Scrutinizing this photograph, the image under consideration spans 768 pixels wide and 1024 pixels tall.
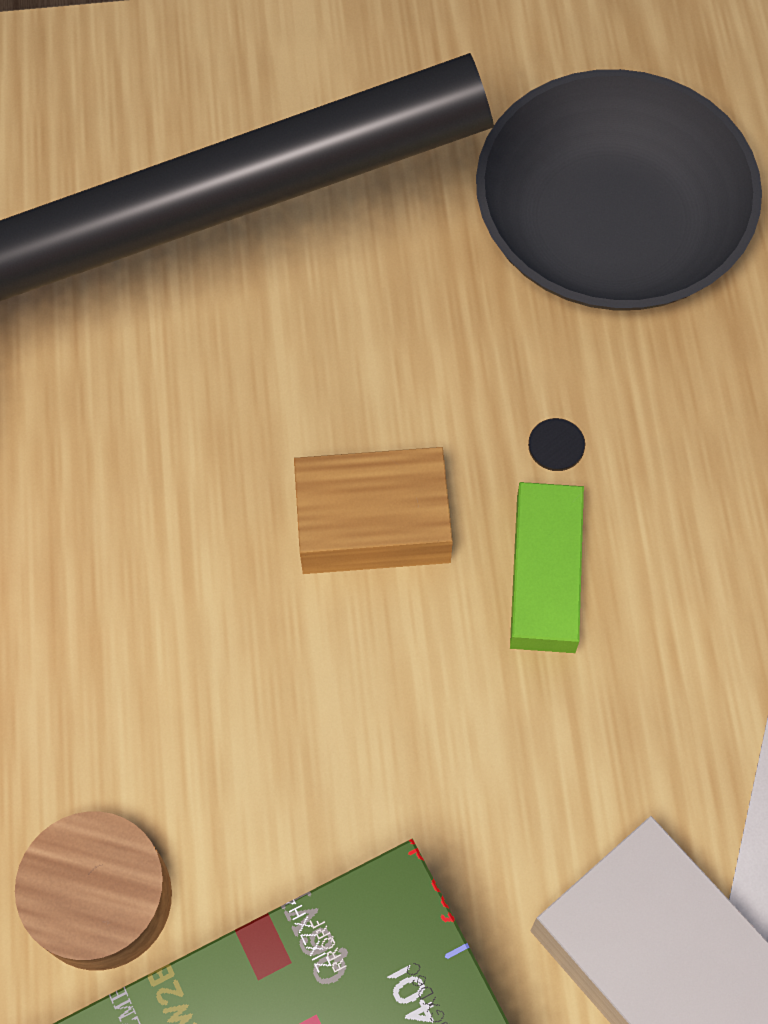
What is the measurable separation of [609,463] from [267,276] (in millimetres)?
137

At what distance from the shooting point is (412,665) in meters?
0.511

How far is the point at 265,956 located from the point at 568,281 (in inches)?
10.15

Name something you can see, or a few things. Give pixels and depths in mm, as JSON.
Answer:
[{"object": "block", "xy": [373, 510], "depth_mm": 511}]

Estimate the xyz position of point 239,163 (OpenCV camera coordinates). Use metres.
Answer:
(-0.040, -0.097, 0.453)

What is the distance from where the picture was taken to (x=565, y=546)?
0.513 m

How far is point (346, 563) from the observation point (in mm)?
517

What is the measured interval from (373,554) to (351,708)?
0.049 metres

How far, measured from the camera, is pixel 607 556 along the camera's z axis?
1.723 feet

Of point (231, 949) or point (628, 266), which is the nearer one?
point (231, 949)

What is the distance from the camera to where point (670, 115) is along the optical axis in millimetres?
575

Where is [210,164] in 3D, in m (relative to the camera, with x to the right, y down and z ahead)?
(-0.049, -0.097, 0.454)

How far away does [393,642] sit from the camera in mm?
514

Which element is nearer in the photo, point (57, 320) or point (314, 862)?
point (314, 862)

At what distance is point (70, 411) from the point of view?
0.548 metres

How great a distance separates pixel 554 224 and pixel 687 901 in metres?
0.242

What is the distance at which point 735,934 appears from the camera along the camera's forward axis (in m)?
0.453

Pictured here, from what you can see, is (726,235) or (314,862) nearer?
(314,862)
